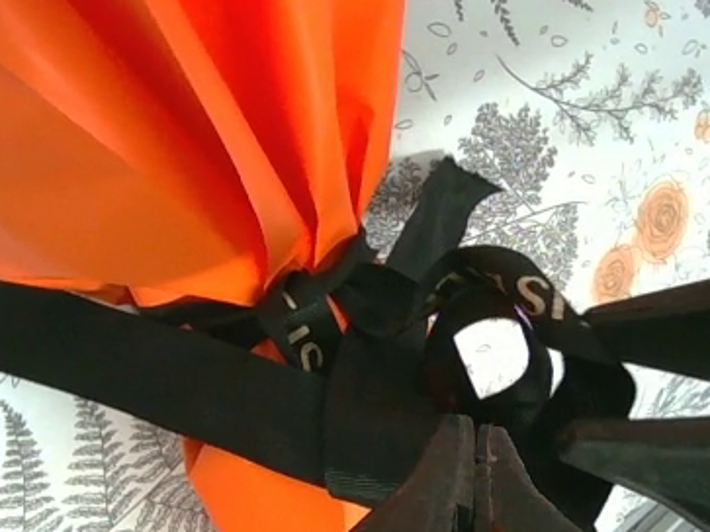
**If you counted objects on each side of the photo's vertical midline, which side's count, right or left, would leave out the orange paper cone at (x=143, y=65)?**
right

**Assuming x increases rightward, does the orange paper cone at (x=143, y=65) have a larger x-coordinate than the image's centre pixel?**
no

**If someone viewed this photo upside down, would the long black ribbon at (x=45, y=349) look lower than the orange paper cone at (x=143, y=65) to them?**
no

**To approach the long black ribbon at (x=45, y=349) from its side facing toward the gripper, should you come in from the right or left, in the camera's view?**
right

